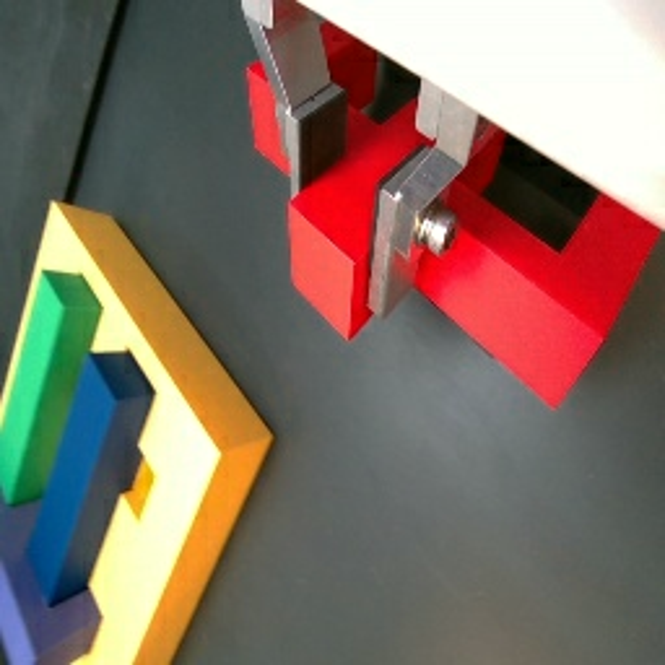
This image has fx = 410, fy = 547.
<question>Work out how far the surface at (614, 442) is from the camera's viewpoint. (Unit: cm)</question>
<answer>About 18.3 centimeters</answer>
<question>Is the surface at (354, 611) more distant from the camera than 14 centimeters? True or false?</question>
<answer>True</answer>
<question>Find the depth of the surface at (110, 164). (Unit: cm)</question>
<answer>About 37.7 centimeters</answer>
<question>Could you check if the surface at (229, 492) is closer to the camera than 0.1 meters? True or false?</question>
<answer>False</answer>
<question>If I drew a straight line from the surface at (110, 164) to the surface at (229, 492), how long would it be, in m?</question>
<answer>About 0.265 meters</answer>
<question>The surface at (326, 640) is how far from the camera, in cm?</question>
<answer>About 25.7 centimeters</answer>
